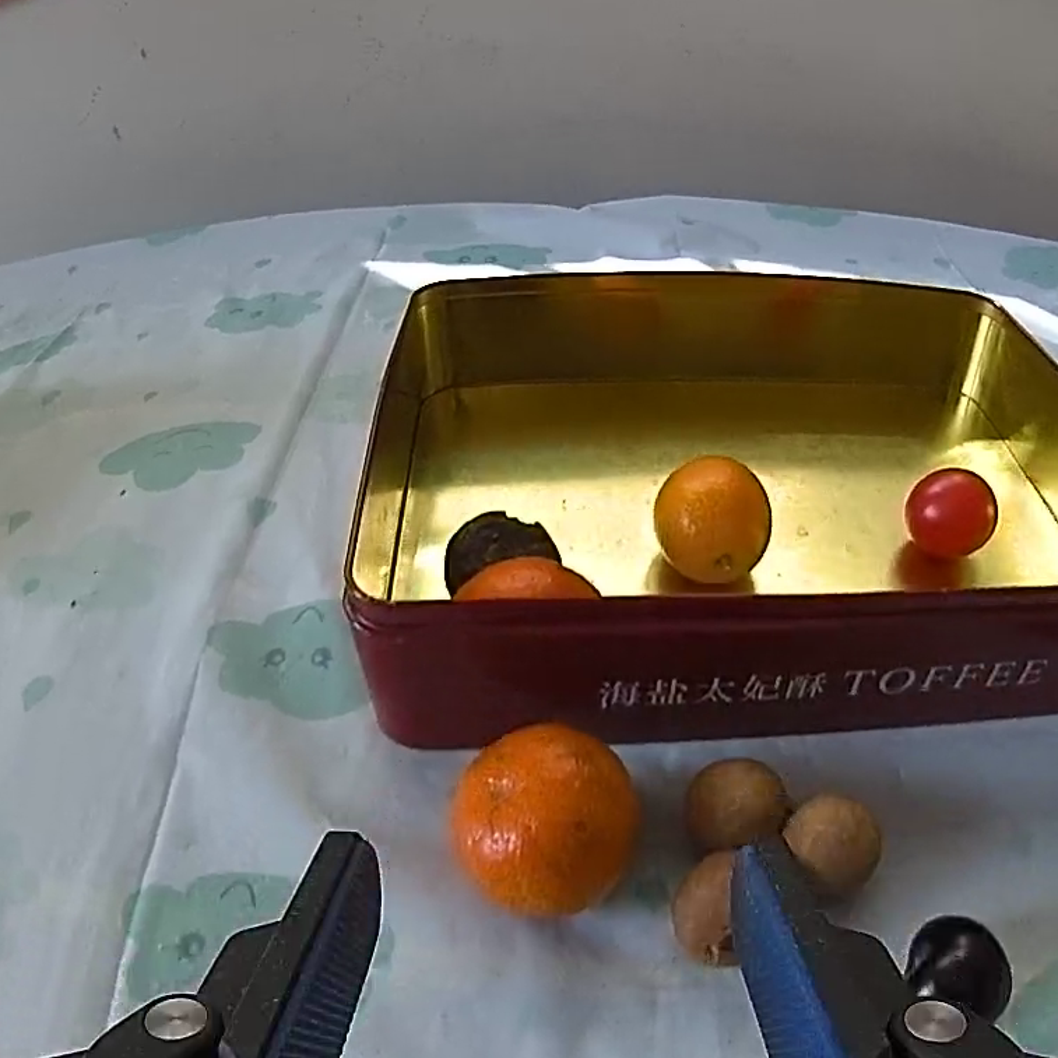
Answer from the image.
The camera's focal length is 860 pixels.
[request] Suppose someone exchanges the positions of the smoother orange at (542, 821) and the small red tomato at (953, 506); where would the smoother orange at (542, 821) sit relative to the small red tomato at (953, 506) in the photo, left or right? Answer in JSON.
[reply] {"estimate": "right"}
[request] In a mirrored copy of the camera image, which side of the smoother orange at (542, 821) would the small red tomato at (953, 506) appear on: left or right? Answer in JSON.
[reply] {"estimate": "left"}
